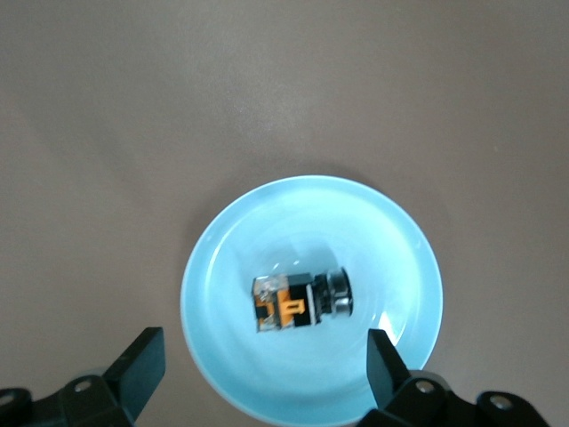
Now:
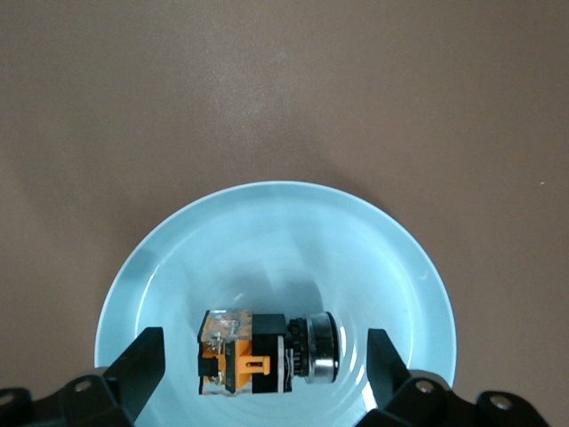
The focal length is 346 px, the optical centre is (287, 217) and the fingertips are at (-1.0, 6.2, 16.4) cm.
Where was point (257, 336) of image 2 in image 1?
[292, 286]
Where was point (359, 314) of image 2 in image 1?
[365, 266]
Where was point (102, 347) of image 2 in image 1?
[186, 313]
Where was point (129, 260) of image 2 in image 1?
[195, 250]
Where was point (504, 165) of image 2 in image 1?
[463, 140]
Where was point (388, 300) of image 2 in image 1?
[388, 255]
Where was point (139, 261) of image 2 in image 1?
[201, 250]
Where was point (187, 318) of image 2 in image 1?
[240, 285]
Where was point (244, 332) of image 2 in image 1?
[283, 285]
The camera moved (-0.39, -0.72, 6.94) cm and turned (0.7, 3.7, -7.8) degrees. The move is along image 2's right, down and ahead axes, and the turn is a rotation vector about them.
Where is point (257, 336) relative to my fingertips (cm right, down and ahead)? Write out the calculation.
In image 1: (292, 286)
Lens distortion: small
Corrected for the turn = (292, 286) rotated by (-0.7, -3.7, 7.8) degrees = (260, 289)
Parallax in y = 289 − 336 = -47 px
Pixels from centre = 289 − 217 = 72 px
Depth = (focal length × move down − pixels from centre × move ahead) ÷ parallax = (346 × (-0.72) − 72 × 6.94) ÷ (-47) = (-249.12 − 499.68) ÷ (-47) = -748.8 ÷ (-47) = 15.9 cm
Right of the camera = (x − centre x) × depth ÷ focal length = (257 − 287) × 15.9 ÷ 346 = -1.4 cm
Down from the camera = (y − centre y) × depth ÷ focal length = (336 − 217) × 15.9 ÷ 346 = 5.5 cm
From the fingertips = (right, down, depth) − fingertips = (-1.4, 5.5, 15.9) − (-1.0, 6.2, 16.4) = (-0.4, -0.7, -0.5) cm
If I closed now, would that point be between the fingertips? yes
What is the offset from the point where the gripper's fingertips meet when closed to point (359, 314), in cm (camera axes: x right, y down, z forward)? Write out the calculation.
In image 1: (365, 266)
Lens distortion: small
Corrected for the turn = (365, 266) rotated by (-0.7, -3.7, 7.8) degrees = (334, 278)
Parallax in y = 278 − 314 = -36 px
Pixels from centre = 278 − 217 = 61 px
Depth = (focal length × move down − pixels from centre × move ahead) ÷ parallax = (346 × (-0.72) − 61 × 6.94) ÷ (-36) = (-249.12 − 423.34) ÷ (-36) = -672.46 ÷ (-36) = 18.7 cm
Right of the camera = (x − centre x) × depth ÷ focal length = (359 − 287) × 18.7 ÷ 346 = 3.9 cm
Down from the camera = (y − centre y) × depth ÷ focal length = (314 − 217) × 18.7 ÷ 346 = 5.2 cm
From the fingertips = (right, down, depth) − fingertips = (3.9, 5.2, 18.7) − (-1.0, 6.2, 16.4) = (4.9, -1.0, 2.3) cm
If I closed now, would that point be between the fingertips? no
